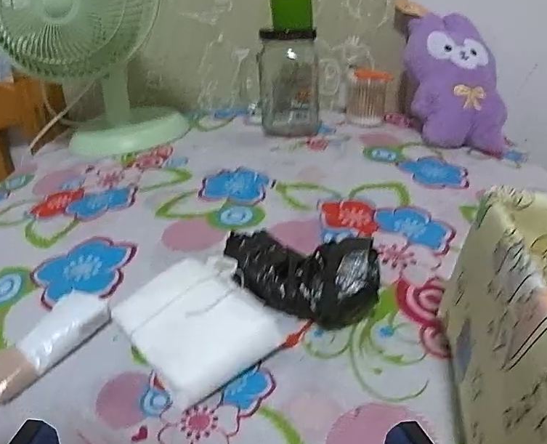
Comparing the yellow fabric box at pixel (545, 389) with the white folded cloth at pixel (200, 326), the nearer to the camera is the yellow fabric box.
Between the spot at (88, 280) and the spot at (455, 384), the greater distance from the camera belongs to the spot at (88, 280).
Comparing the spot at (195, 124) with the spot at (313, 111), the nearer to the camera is the spot at (313, 111).
